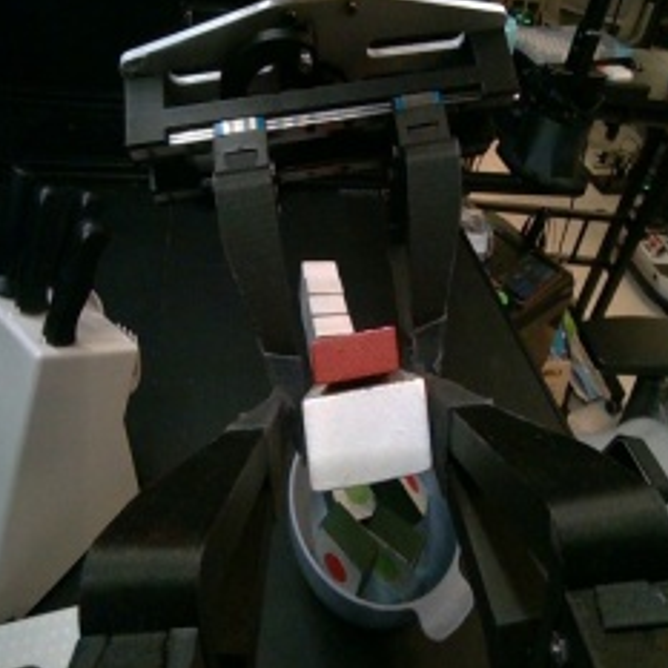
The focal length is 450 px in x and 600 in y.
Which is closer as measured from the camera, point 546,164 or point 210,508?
point 210,508

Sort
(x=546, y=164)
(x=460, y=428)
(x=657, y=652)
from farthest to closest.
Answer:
(x=546, y=164) > (x=460, y=428) > (x=657, y=652)

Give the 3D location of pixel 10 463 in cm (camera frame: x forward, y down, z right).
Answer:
(23.9, 5.2, -17.5)

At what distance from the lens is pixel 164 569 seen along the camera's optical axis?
0.232 feet

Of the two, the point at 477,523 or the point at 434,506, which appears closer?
the point at 477,523

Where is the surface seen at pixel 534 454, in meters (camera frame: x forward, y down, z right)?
(0.090, 0.018, 0.041)

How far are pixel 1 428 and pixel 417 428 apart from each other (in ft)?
0.76

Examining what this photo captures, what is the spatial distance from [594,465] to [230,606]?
0.08 meters

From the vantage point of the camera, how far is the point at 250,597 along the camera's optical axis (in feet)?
0.35

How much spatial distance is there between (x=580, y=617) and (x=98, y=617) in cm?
7.5

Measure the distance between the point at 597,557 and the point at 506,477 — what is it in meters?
0.02

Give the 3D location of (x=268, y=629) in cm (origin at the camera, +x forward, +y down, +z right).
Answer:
(30.0, 15.0, -4.4)

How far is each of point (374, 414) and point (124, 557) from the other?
0.250 feet

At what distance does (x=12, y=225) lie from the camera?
23.6 centimetres

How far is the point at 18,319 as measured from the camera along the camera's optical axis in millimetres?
237

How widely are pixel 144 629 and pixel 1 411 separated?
0.740 ft

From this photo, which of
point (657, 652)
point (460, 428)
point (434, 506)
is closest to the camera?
point (657, 652)

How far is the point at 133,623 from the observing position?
70mm

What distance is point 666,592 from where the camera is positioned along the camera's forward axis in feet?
0.23

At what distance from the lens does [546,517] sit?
74mm

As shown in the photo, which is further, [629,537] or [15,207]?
[15,207]

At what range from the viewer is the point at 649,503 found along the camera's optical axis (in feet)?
0.24

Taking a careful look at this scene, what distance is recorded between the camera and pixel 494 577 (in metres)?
0.11
